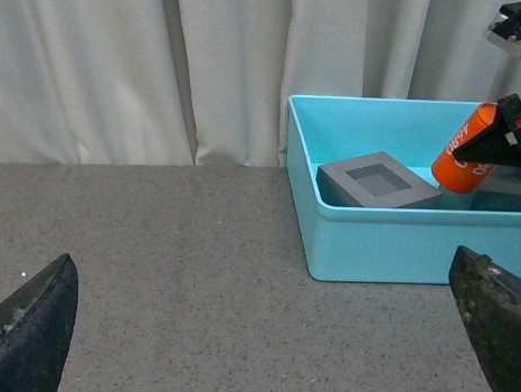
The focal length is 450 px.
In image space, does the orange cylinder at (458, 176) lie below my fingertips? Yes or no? No.
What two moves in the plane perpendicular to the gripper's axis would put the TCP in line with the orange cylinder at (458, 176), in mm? Move the gripper 229 mm to the right and 146 mm down.
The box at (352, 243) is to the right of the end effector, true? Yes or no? yes
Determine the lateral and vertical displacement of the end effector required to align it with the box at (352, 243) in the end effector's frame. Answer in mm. To line the gripper up with the box at (352, 243) in its own frame, it should move 116 mm to the right and 188 mm down.
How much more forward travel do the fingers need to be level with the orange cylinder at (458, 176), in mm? Approximately 303 mm.
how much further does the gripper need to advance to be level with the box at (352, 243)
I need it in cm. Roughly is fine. About 25 cm along the axis.
